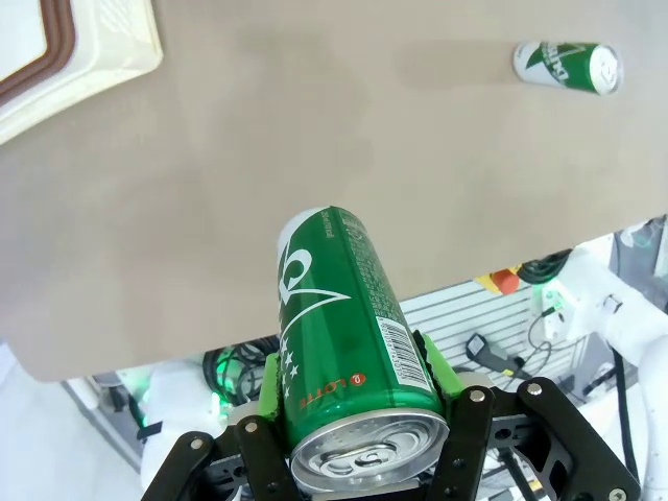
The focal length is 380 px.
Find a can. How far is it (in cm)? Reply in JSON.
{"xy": [362, 407], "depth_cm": 10.7}
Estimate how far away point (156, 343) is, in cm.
45.9
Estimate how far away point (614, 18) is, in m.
0.35
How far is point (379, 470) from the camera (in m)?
0.12
